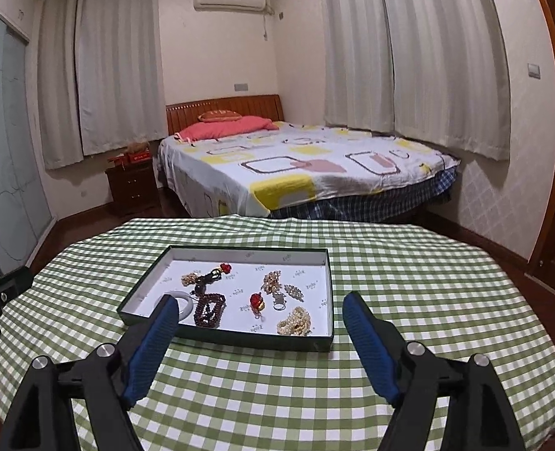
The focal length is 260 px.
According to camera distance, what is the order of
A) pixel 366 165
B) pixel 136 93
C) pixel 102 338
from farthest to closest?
pixel 136 93
pixel 366 165
pixel 102 338

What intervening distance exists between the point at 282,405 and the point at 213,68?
296.9cm

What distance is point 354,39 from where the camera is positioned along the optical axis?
1.575 meters

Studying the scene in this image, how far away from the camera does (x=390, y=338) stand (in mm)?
81

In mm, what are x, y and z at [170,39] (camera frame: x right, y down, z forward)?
(-1079, -1983, 1975)

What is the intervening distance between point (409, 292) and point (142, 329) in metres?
0.426

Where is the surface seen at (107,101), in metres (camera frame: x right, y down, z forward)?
(-1.585, -1.203, 1.805)

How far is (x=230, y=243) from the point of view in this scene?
0.570m

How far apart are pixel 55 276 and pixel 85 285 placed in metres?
0.141

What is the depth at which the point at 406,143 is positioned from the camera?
4.843ft

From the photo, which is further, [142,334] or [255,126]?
[255,126]

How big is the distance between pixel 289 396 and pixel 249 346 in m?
0.092

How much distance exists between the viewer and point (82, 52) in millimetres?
1417

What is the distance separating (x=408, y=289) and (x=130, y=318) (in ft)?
1.526

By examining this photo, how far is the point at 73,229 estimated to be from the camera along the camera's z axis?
1.892 m

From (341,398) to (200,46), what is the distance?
3039mm

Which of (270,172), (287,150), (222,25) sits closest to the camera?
(270,172)

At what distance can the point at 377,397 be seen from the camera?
0.231 meters

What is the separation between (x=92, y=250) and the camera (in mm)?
564

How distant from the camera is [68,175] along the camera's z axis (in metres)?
1.885

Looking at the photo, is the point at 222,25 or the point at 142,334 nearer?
the point at 142,334

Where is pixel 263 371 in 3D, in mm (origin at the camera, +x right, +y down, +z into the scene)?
(-15, 182, 281)

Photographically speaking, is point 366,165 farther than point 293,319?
Yes
